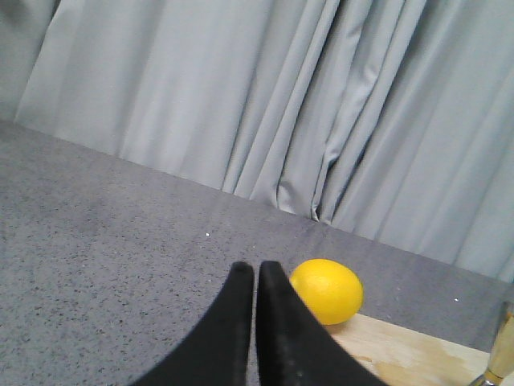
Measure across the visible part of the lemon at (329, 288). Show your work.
Physical size ≈ 7.0 cm
Endpoints: (307, 261), (352, 315)
Size in the image = sqrt((352 - 307)^2 + (315 - 261)^2) = 70 px
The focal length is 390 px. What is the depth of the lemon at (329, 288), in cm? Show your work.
Depth = focal length * physical size / size in the image = 390 * 7.0 / 70 = 39.0 cm
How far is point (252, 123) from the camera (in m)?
0.737
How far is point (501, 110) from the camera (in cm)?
75.2
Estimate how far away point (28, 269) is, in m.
0.366
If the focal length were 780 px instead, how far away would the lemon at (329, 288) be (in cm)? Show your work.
Depth = focal length * physical size / size in the image = 780 * 7.0 / 70 = 78.0 cm
